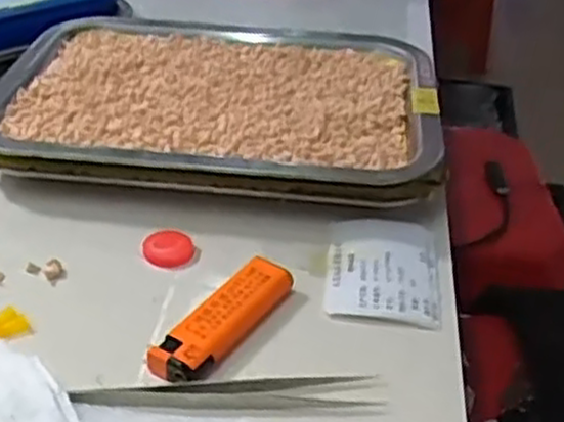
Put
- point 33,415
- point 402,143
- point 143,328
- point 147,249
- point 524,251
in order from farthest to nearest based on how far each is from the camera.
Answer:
1. point 524,251
2. point 402,143
3. point 147,249
4. point 143,328
5. point 33,415

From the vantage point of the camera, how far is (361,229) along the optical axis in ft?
1.349

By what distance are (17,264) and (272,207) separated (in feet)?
0.438

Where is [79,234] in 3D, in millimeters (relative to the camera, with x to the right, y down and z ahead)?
(-106, 12, 405)

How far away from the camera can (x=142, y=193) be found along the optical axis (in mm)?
413

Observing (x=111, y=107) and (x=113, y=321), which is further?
(x=111, y=107)

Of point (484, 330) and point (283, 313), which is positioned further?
point (484, 330)

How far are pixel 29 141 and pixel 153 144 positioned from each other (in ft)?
0.221

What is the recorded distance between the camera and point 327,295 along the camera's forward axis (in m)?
0.377

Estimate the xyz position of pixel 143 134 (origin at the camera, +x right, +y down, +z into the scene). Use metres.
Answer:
(-0.077, -0.043, 0.437)

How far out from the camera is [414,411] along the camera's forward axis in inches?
12.48

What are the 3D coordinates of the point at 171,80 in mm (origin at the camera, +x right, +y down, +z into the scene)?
(-69, -82, 491)

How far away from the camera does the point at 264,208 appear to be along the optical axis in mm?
417

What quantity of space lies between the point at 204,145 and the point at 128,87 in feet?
0.285

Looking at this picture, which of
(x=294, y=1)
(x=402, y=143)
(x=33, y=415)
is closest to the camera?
(x=33, y=415)

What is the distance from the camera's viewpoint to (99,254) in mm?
391

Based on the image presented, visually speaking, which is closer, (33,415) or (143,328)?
(33,415)

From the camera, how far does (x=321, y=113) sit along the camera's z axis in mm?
456

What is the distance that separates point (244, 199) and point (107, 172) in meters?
0.073

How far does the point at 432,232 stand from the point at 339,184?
5.6cm

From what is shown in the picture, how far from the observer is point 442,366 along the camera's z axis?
1.114 ft

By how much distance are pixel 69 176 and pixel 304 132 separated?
0.131m

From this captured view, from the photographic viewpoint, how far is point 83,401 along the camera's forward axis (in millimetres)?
305
